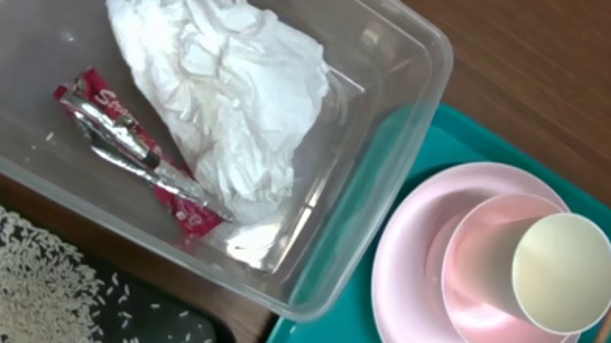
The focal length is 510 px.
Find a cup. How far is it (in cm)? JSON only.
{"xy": [536, 268], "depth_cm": 32.6}
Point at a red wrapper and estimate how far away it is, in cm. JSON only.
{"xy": [197, 219], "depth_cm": 34.3}
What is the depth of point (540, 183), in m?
0.40
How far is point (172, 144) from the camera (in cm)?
34.4
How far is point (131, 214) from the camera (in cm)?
34.7
